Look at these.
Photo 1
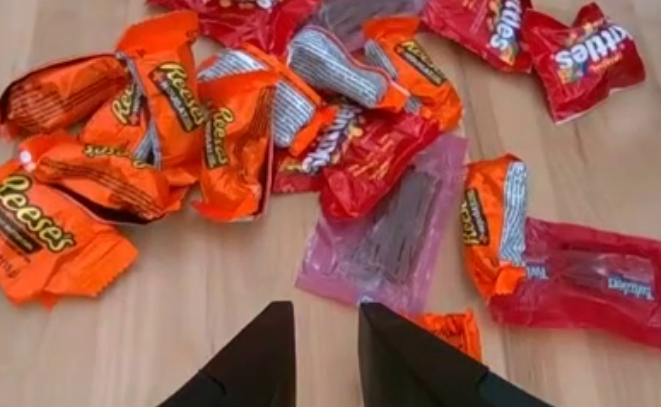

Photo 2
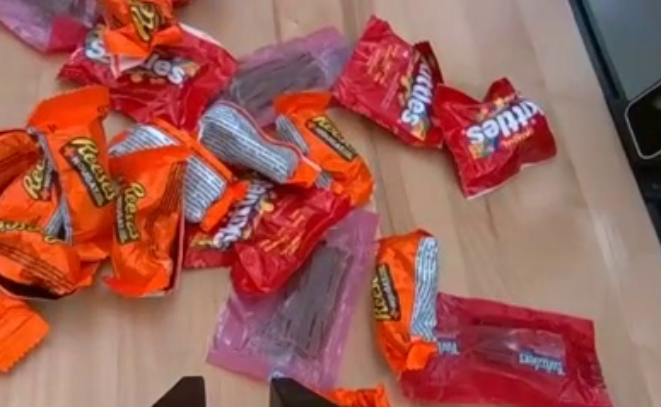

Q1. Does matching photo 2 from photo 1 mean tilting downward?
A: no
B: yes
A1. A

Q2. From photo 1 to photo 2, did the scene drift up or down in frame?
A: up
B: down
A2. B

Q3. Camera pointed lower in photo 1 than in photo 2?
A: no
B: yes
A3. B

